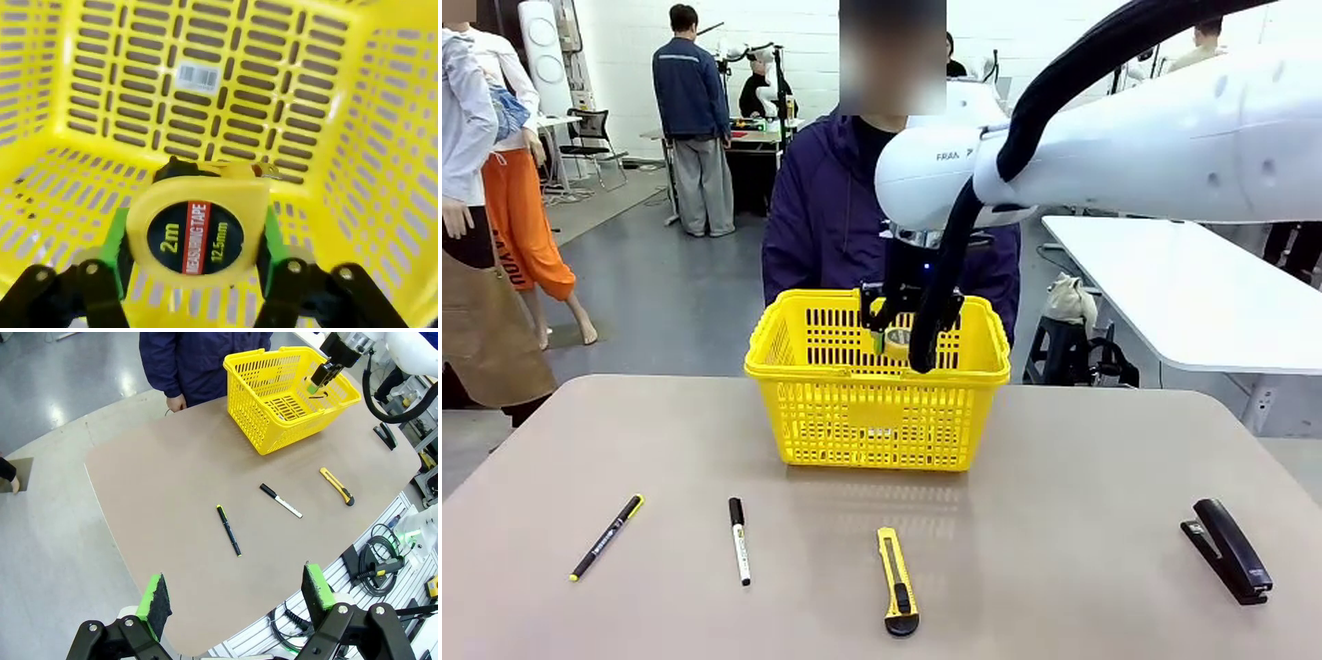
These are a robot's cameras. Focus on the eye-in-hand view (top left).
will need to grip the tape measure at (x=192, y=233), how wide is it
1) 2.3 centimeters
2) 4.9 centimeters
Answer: 2
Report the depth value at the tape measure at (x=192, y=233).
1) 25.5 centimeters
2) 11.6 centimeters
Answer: 2
